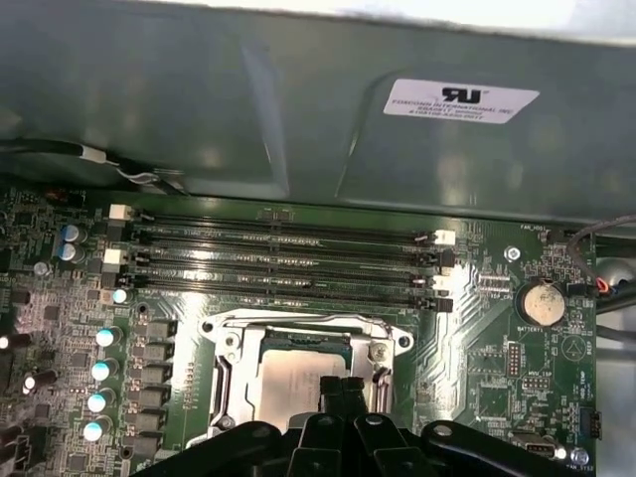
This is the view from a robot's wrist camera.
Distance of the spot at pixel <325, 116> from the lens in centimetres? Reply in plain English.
Judging by eye, the spot at pixel <325, 116> is 9.9 centimeters from the camera.
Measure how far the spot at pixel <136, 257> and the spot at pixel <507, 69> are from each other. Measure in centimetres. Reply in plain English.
Straight-line distance, the spot at pixel <136, 257> to the spot at pixel <507, 69>: 16.4 centimeters.
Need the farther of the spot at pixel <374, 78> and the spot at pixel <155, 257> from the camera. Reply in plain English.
Between the spot at pixel <374, 78> and the spot at pixel <155, 257>, the object deeper in the scene is the spot at pixel <155, 257>.
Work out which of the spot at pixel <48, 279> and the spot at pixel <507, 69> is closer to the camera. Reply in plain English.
Between the spot at pixel <48, 279> and the spot at pixel <507, 69>, the lens is nearest to the spot at pixel <507, 69>.
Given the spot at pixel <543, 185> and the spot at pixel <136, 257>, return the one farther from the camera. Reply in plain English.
Of the spot at pixel <543, 185> and the spot at pixel <136, 257>, the camera is farther from the spot at pixel <136, 257>.
